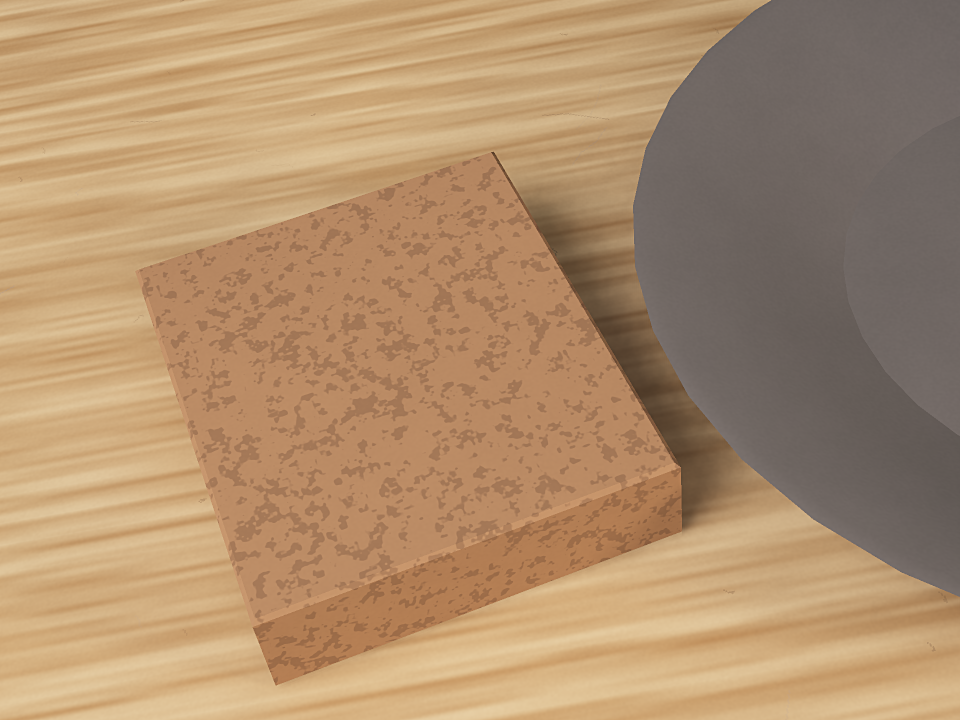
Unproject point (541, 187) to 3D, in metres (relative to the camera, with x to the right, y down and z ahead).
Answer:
(0.013, -0.037, 0.351)

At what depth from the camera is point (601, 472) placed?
274 millimetres

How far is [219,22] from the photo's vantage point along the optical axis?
1.321 ft

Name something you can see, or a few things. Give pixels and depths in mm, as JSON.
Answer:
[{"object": "box", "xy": [403, 414], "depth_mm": 287}]

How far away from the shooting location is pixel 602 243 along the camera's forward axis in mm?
338

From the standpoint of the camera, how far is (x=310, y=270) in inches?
12.33

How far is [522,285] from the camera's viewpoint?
0.305 metres

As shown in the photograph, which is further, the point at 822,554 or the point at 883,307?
the point at 883,307

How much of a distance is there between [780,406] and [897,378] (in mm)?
30

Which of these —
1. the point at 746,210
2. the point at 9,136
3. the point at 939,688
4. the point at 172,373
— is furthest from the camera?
the point at 9,136

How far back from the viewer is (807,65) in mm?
346

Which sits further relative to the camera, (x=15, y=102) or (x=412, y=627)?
(x=15, y=102)

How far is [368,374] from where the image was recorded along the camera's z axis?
294 mm

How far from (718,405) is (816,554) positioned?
0.031m

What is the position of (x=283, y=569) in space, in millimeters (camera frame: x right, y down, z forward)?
(-32, 35, 268)

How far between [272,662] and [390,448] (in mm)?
41

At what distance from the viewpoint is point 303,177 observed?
36.2cm

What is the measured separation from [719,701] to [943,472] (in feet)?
0.185
